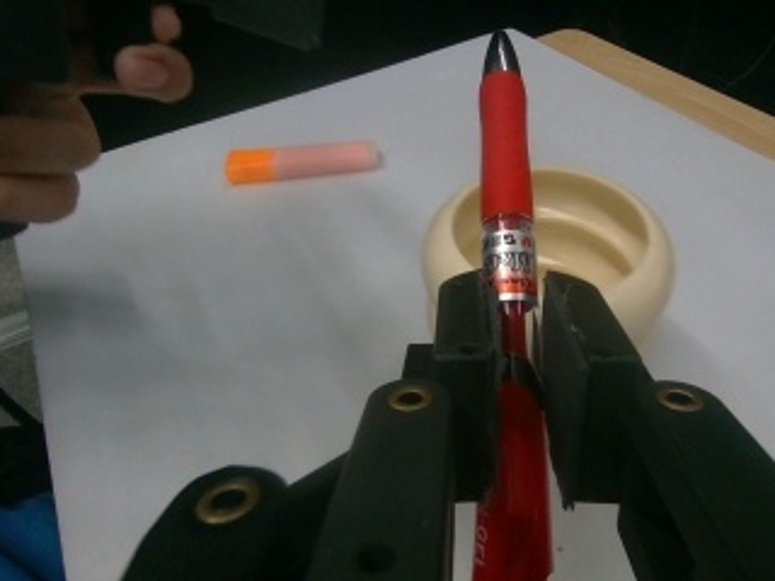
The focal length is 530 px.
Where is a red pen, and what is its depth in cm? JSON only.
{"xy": [514, 524], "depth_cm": 7.5}
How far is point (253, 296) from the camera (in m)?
0.324
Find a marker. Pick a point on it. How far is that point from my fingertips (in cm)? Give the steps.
Where the fingertips would meet: at (503, 320), depth ≈ 11.2 cm
Marker: at (267, 163), depth ≈ 39.6 cm
Forward = object depth − fingertip depth = 39.6 − 11.2 = 28.4 cm
Right of the fingertips ≈ -15.5 cm
Down from the fingertips ≈ -10.2 cm
Distance = √(forward² + right² + down²) = √(28.4² + (-15.5)² + (-10.2)²) = 33.9 cm
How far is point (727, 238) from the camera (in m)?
0.348
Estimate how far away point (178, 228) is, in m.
0.370
